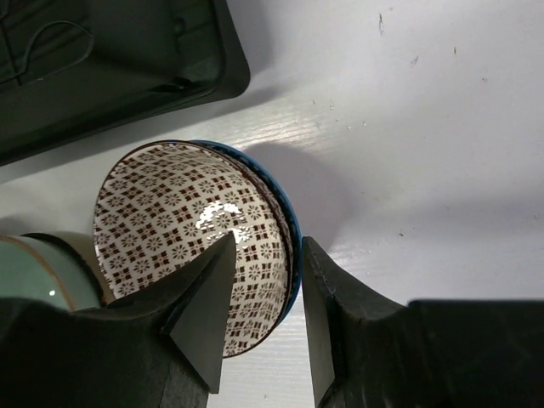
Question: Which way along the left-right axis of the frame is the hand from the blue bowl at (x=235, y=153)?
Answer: Right

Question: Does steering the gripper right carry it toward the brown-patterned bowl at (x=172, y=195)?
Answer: Nope

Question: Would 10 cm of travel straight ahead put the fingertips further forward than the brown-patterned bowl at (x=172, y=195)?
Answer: Yep

